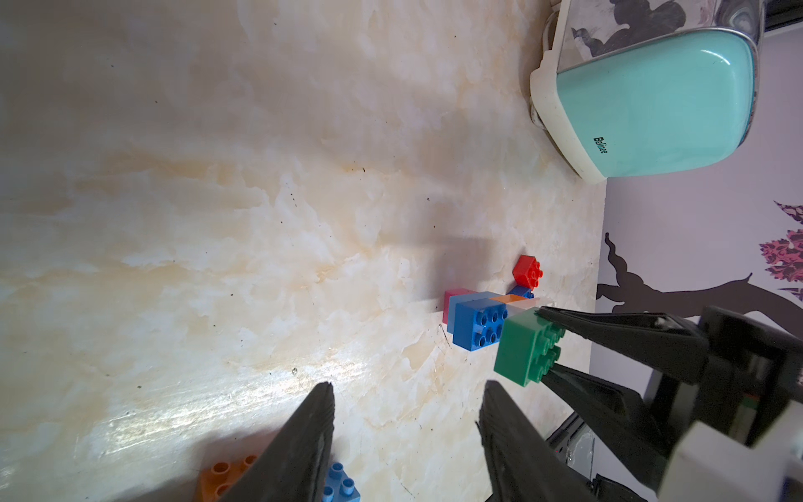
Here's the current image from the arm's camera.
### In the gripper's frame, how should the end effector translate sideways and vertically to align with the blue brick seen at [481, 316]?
Right 6.1 centimeters; down 6.1 centimeters.

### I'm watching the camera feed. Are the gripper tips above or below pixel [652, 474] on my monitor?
Above.

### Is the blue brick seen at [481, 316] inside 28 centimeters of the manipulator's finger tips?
Yes.

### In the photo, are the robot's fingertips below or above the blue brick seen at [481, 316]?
Below.

